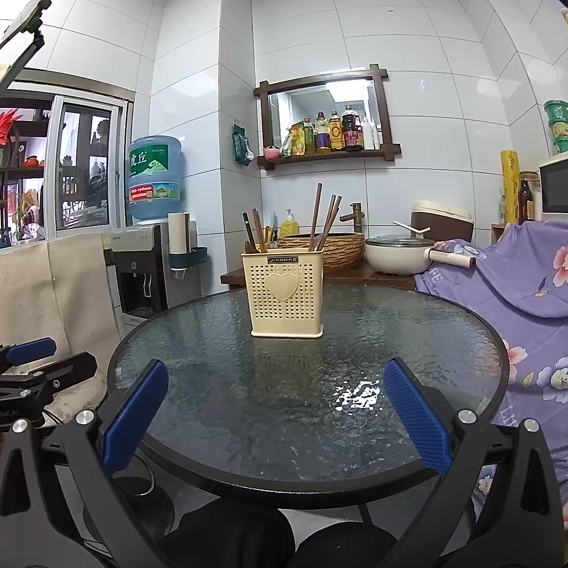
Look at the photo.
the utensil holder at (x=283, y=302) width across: 5.2 in
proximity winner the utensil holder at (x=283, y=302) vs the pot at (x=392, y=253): the utensil holder
